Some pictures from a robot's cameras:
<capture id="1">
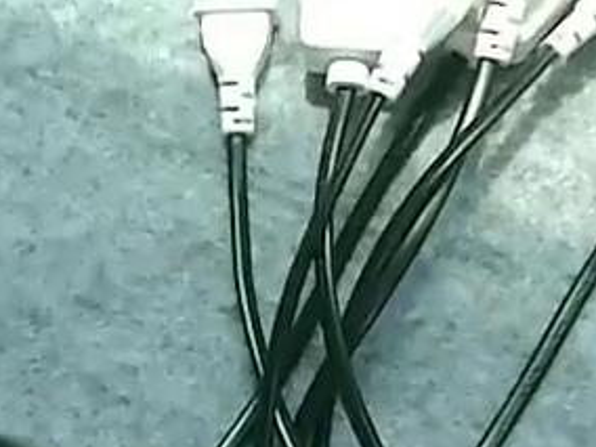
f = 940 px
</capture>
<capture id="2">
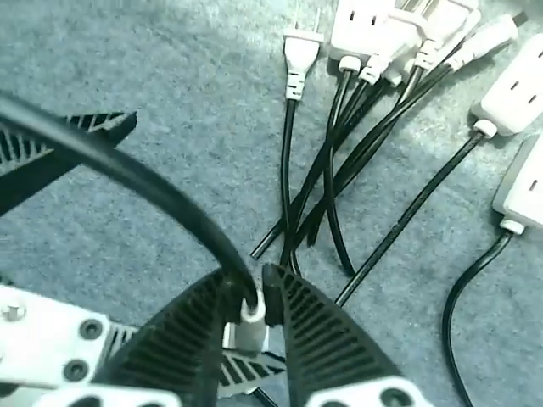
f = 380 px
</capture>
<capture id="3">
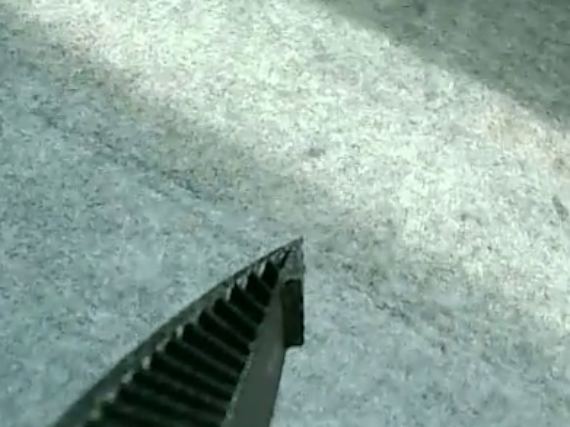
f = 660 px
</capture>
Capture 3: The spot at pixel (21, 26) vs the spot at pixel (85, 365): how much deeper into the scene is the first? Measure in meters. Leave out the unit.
0.047
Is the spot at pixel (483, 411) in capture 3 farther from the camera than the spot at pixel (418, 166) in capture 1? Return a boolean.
False
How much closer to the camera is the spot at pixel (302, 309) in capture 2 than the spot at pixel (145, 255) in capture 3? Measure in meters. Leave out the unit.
0.114
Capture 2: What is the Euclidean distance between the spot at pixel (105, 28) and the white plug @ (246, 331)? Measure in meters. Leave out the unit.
0.211
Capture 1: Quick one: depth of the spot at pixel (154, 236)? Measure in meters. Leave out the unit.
0.266
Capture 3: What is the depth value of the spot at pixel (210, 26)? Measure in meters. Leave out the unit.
0.263
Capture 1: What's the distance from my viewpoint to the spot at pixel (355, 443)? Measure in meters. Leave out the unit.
0.247
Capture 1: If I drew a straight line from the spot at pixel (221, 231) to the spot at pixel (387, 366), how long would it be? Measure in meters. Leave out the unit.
0.059
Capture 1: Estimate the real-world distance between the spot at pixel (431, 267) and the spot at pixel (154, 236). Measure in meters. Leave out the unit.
0.078
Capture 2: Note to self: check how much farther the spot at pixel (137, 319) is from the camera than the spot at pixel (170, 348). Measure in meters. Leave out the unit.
0.152
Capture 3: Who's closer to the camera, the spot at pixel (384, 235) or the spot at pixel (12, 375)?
spot at pixel (12, 375)
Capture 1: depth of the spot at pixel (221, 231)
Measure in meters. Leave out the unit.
0.266
